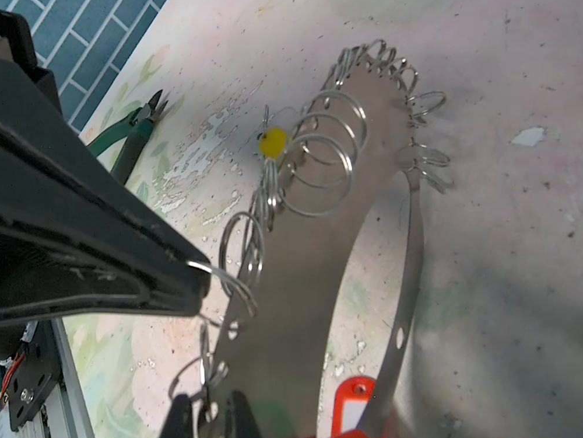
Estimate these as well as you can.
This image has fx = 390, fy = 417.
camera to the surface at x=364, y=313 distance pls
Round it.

Approximately 22 cm

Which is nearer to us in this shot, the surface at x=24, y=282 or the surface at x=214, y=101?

The surface at x=24, y=282

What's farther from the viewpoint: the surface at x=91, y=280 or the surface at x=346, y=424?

The surface at x=346, y=424

